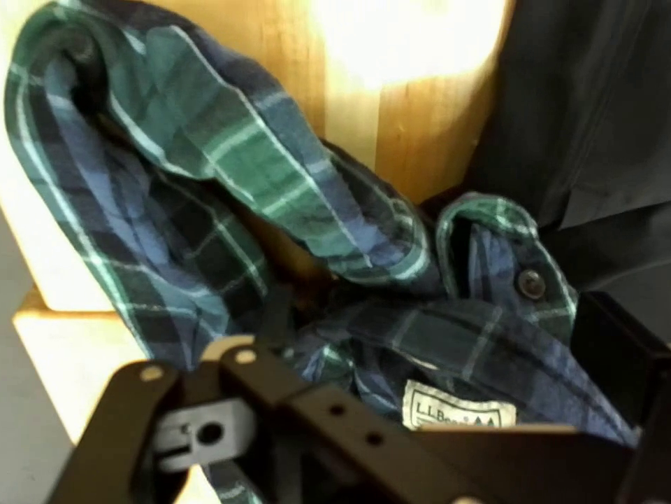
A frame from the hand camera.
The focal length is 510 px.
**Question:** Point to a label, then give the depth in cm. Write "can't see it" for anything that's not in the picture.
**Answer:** x=457, y=407, 19.9 cm

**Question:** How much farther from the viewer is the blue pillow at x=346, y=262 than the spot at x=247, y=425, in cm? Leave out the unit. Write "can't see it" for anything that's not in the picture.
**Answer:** can't see it

